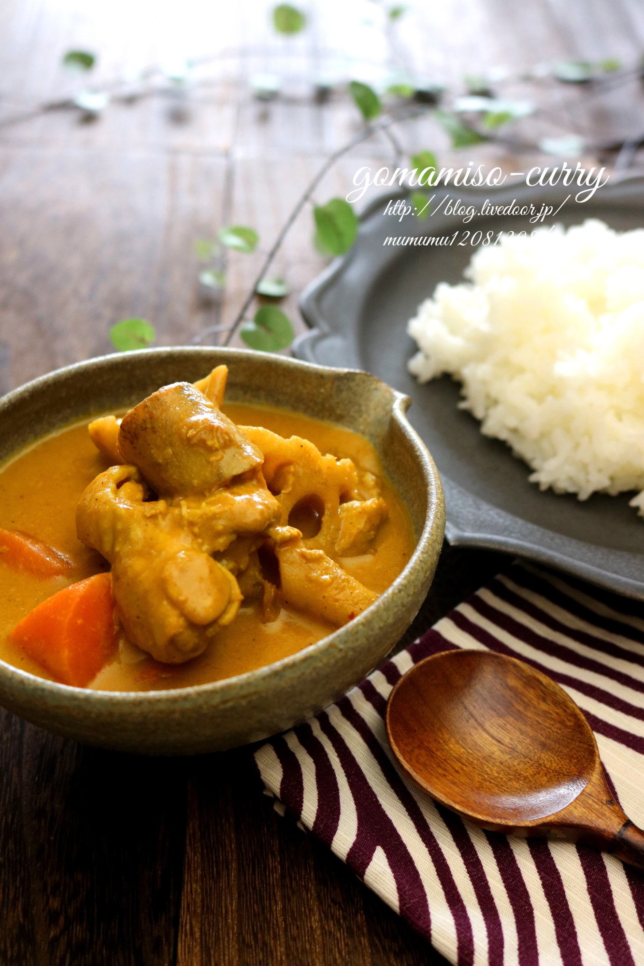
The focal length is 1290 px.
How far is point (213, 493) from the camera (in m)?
0.377
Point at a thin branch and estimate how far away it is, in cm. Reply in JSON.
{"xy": [303, 201], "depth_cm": 60.3}
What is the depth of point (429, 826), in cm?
38.9
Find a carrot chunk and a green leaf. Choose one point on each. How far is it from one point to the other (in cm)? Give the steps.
Carrot chunk: pixel (72, 631), depth ≈ 37.2 cm
Green leaf: pixel (336, 226), depth ≈ 56.3 cm
Difference across the image ≈ 17.4 cm
Depth difference = 56.3 - 37.2 = 19.1 cm
Straight-line distance = √(difference across the image² + depth difference²) = √(17.4² + 19.1²) = 25.8 cm
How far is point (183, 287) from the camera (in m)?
0.603
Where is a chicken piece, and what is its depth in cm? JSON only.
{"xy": [156, 568], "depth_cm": 36.5}
